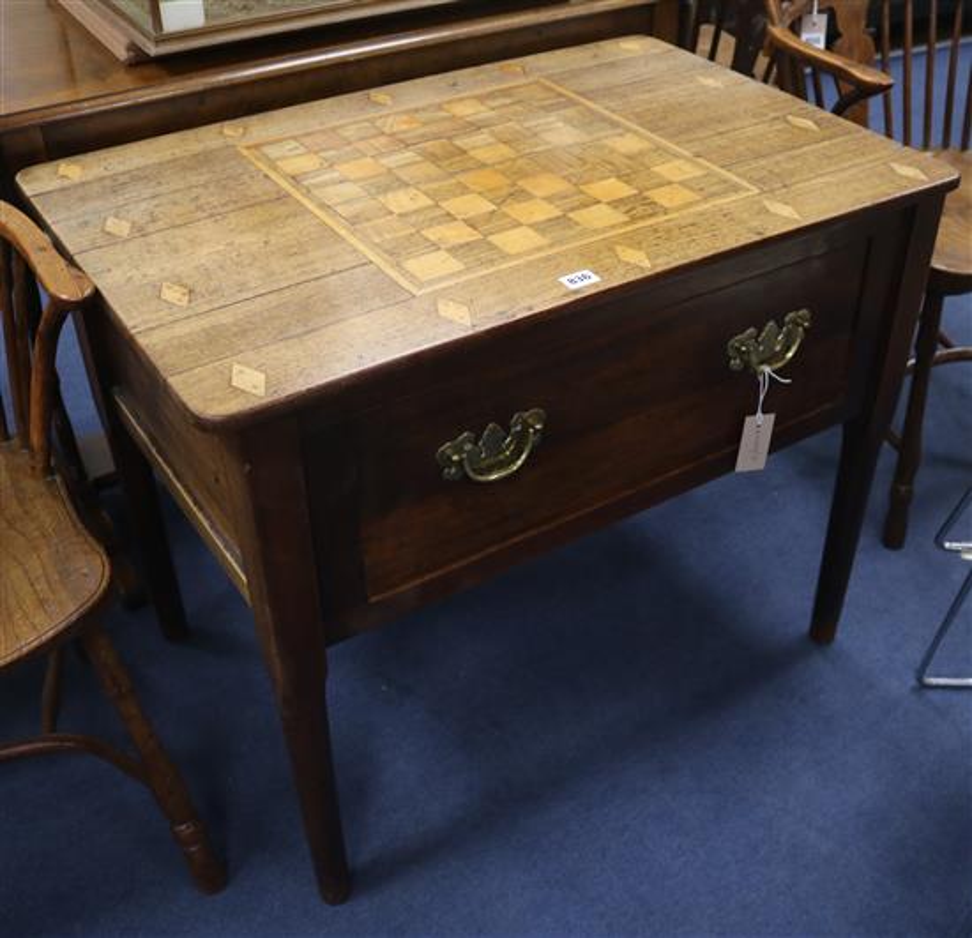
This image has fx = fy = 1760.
The vector from the tag string seen at (764, 389) to the chair leg seen at (156, 764) has a length of 0.74 m.
From the lens, the drawer front panel is about 1.72 m away.
From the lens, the tag string seen at (764, 389) is about 1.83 m away.
The drawer front panel seen at (592, 414) and point (861, 173) are 0.37 m apart.
Point (37, 181) and point (575, 179) are 0.54 m apart.
The distance between the lens and the chair leg seen at (156, 764) is 1.83 m.
